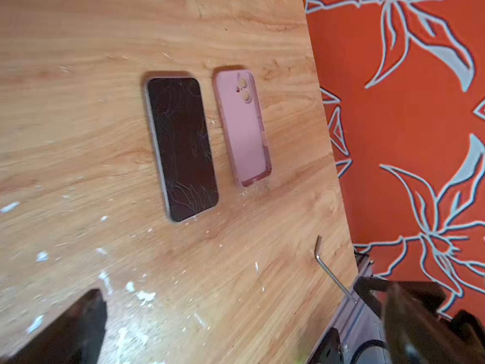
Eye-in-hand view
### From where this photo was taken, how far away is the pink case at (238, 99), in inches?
around 15.3 in

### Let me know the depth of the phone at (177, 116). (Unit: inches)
around 12.2 in

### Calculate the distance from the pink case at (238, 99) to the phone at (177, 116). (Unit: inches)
around 4.2 in

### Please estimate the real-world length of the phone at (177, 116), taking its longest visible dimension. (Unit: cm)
around 14.7 cm

